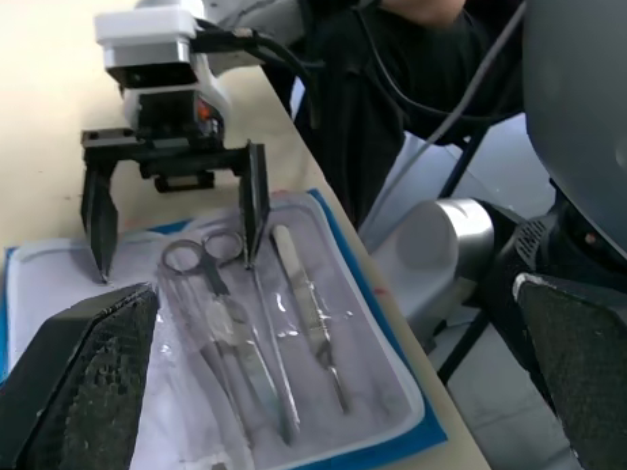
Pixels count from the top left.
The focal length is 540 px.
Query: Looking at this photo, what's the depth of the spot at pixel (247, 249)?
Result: The spot at pixel (247, 249) sits about 28.0 cm away.
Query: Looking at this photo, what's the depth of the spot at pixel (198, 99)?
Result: The spot at pixel (198, 99) sits about 29.5 cm away.
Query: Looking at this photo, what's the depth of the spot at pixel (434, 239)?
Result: The spot at pixel (434, 239) sits about 46.0 cm away.
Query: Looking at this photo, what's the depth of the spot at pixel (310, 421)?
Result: The spot at pixel (310, 421) sits about 21.7 cm away.
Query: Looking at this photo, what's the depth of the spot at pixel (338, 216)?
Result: The spot at pixel (338, 216) sits about 31.1 cm away.
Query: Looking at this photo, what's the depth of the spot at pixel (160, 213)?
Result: The spot at pixel (160, 213) sits about 32.2 cm away.
